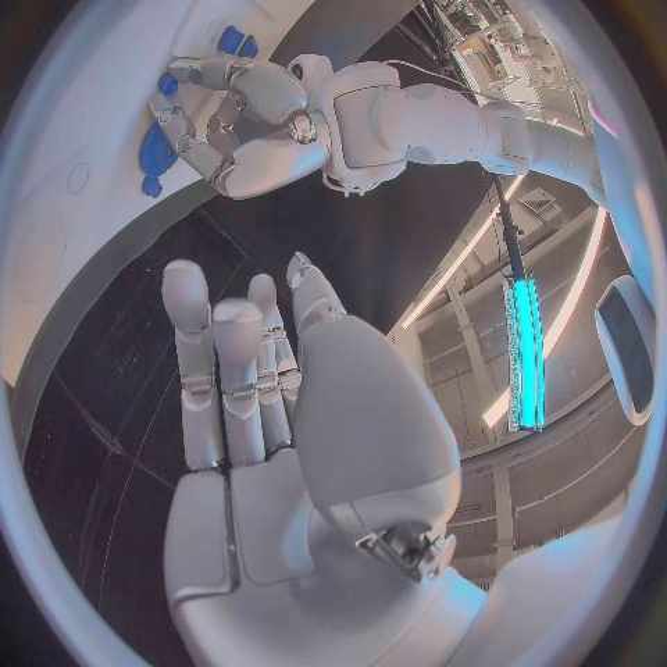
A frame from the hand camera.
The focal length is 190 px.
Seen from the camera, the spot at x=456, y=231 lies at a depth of 88.5 cm.
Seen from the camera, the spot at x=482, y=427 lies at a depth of 167.3 cm.
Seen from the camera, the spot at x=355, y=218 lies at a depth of 84.2 cm.
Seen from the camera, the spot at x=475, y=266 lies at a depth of 258.2 cm.
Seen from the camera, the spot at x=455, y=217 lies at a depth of 83.9 cm.
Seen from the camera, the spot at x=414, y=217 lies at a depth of 84.5 cm.
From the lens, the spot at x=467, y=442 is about 177.0 cm away.
